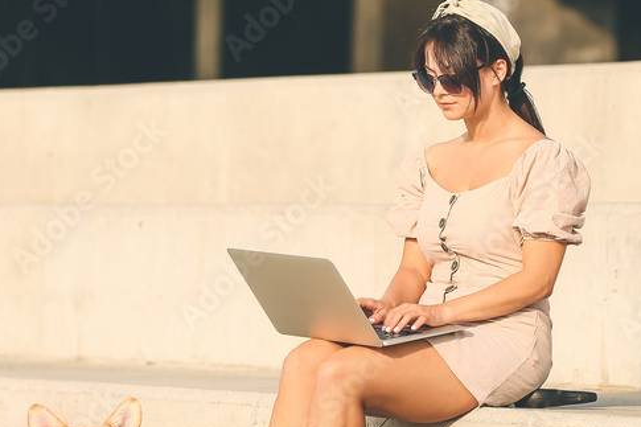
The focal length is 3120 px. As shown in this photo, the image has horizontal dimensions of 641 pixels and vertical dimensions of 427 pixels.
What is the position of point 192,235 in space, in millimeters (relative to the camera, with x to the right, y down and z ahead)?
(-610, 107, 14842)

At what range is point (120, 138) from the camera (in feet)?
58.1

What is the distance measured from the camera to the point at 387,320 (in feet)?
32.2

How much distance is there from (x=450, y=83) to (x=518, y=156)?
0.34 meters

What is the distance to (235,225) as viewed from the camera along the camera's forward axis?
14729 mm

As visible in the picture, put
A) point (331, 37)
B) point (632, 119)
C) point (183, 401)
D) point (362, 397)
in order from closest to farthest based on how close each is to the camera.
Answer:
1. point (362, 397)
2. point (183, 401)
3. point (632, 119)
4. point (331, 37)

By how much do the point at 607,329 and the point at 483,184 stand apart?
96.6 inches

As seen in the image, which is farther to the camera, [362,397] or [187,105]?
[187,105]

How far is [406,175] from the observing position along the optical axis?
10889 millimetres

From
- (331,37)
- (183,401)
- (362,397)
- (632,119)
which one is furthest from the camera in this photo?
(331,37)

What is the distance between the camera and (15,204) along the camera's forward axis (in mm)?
17960

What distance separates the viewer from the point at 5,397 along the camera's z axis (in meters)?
12.6

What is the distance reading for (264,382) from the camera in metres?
12.6

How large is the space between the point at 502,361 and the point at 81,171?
814 centimetres

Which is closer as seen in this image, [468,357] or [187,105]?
[468,357]

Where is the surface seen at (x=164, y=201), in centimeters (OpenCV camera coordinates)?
(-87, -7, 1741)

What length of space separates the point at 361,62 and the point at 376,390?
22632mm

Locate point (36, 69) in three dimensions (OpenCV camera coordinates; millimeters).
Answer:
(-3442, -1745, 37844)

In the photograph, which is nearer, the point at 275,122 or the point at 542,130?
the point at 542,130

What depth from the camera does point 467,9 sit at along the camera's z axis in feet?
33.6

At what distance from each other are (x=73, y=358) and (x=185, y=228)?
0.93m

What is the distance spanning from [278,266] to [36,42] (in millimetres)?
28815

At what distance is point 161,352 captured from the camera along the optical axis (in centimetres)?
1471
